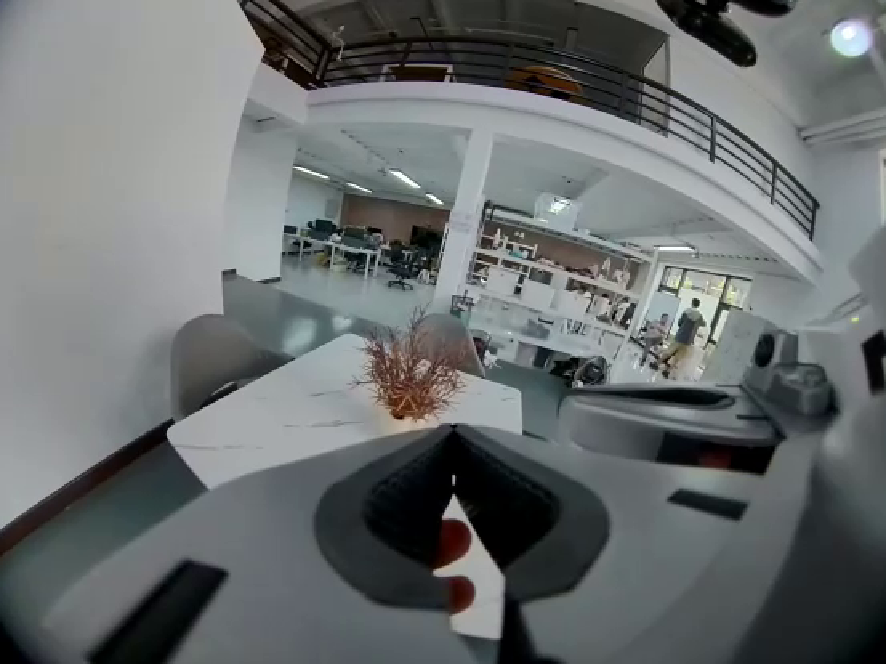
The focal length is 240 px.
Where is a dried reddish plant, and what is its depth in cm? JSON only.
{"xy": [410, 369], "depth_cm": 41.2}
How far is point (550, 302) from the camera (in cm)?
238.9
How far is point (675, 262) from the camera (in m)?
3.610
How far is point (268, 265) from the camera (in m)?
3.836
